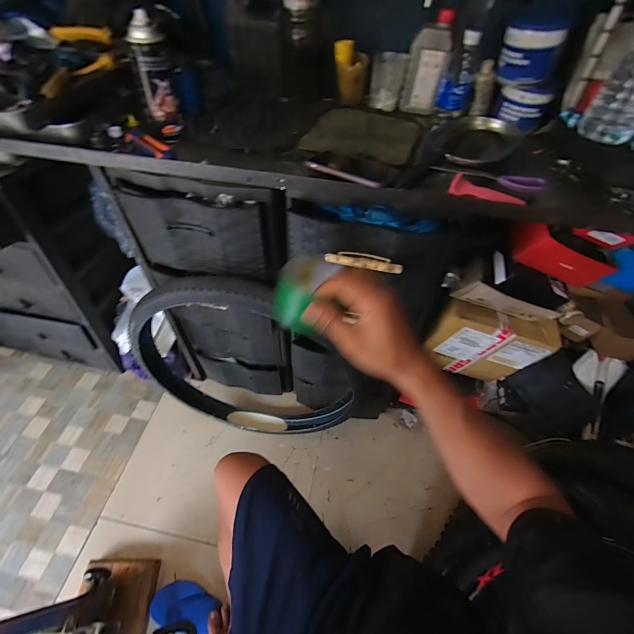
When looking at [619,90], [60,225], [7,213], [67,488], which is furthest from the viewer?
[67,488]

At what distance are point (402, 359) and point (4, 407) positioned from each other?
150.8 cm

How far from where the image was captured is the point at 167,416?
1181 mm

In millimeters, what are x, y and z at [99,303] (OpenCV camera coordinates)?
(-719, -43, 1115)

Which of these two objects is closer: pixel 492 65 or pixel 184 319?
pixel 492 65

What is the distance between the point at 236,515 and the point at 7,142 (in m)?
0.794

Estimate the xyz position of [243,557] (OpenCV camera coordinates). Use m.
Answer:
(-0.122, 0.396, 0.556)

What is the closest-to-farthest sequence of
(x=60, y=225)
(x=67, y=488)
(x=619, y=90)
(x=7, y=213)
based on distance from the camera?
1. (x=619, y=90)
2. (x=7, y=213)
3. (x=60, y=225)
4. (x=67, y=488)

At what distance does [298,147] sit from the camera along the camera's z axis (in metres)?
0.647

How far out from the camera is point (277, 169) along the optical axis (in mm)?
596

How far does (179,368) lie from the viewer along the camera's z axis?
1.204 m

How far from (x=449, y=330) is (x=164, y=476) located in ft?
3.187

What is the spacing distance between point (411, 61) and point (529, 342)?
27.24 inches

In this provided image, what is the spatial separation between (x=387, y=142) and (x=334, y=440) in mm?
911

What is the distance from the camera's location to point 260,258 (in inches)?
27.91

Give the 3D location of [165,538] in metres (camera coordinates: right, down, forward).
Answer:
(-0.440, 0.641, 0.979)

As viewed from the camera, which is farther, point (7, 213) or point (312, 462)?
point (312, 462)

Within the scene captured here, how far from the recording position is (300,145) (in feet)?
2.141

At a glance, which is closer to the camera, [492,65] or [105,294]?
[492,65]

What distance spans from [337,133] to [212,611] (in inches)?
46.54

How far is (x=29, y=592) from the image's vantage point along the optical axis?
35.06 inches

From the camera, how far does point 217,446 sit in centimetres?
112.3

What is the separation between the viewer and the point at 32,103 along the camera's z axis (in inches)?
20.74
